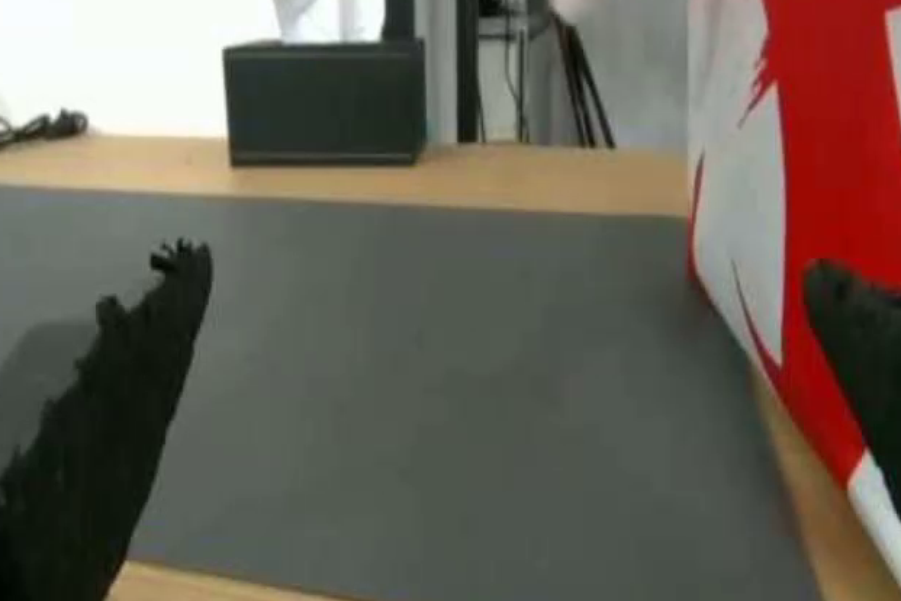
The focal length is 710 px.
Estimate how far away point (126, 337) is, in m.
0.102
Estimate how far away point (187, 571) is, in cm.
24.5
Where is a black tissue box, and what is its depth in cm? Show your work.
Location: (306, 105)
Edge pixels: (227, 105), (424, 101)
Span in pixels = √((424 − 227)² + (105 − 101)²) = 197 px
Physical span ≈ 21.0 cm
Depth = focal length × physical span ÷ span in pixels = 710 × 21.0 ÷ 197 = 75.7 cm
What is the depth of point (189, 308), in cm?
12.2
